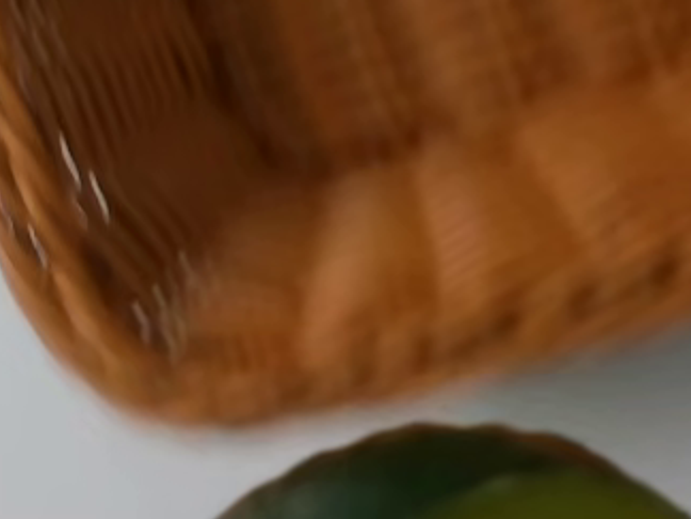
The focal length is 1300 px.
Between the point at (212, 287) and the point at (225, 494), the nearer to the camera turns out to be the point at (212, 287).
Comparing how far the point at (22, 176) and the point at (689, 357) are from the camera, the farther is the point at (689, 357).
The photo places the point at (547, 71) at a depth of 10 in.
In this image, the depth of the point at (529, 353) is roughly 7 in.
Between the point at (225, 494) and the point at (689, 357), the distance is 4 in.
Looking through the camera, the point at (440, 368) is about 7 in away.
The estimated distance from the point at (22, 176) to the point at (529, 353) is 3 in.
